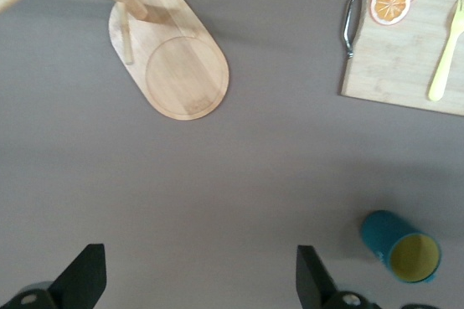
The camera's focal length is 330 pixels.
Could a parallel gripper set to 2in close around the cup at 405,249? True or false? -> False.
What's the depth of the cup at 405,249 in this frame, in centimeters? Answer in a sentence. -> The z-distance from the camera to the cup at 405,249 is 51.0cm.
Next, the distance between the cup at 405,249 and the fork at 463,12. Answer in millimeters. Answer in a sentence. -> The fork at 463,12 lies at a distance from the cup at 405,249 of about 378mm.
